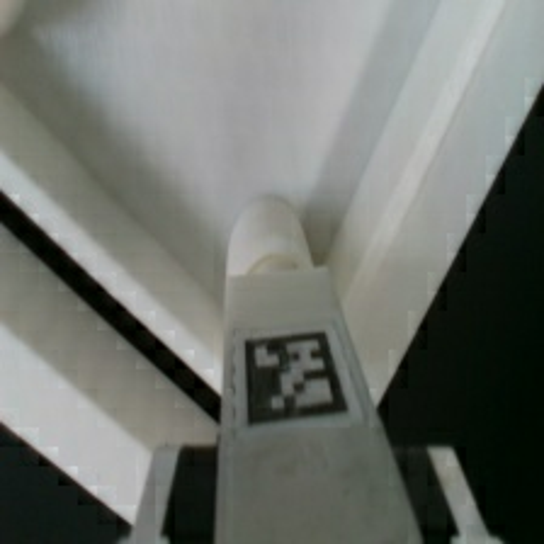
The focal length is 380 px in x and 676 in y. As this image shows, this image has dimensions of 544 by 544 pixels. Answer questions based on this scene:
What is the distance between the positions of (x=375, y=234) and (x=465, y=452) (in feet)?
0.322

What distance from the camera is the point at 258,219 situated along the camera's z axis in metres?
0.141

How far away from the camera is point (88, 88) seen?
5.32 inches

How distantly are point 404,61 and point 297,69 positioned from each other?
3.9cm

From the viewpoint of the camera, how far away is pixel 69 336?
0.137 m

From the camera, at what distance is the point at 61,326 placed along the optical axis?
13.6 centimetres

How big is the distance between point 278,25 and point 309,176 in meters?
0.033

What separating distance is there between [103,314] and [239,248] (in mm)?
60

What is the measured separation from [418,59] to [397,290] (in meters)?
0.048

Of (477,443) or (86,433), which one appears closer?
(86,433)

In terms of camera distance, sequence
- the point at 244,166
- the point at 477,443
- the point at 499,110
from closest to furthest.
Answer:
the point at 499,110, the point at 244,166, the point at 477,443

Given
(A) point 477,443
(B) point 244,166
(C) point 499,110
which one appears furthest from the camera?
(A) point 477,443

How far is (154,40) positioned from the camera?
0.438 feet

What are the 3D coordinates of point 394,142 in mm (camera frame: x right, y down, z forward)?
(42, -25, 137)

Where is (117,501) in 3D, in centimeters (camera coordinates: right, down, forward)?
(-5.8, 4.8, 14.1)

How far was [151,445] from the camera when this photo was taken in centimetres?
14.0

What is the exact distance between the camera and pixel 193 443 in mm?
155

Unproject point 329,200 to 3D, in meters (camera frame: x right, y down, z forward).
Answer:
(0.021, -0.015, 0.151)

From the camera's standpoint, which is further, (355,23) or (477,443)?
(477,443)

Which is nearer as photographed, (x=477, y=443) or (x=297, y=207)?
(x=297, y=207)

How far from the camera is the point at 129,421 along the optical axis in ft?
0.453

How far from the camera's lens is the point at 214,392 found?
0.167m

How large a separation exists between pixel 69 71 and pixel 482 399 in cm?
18.8
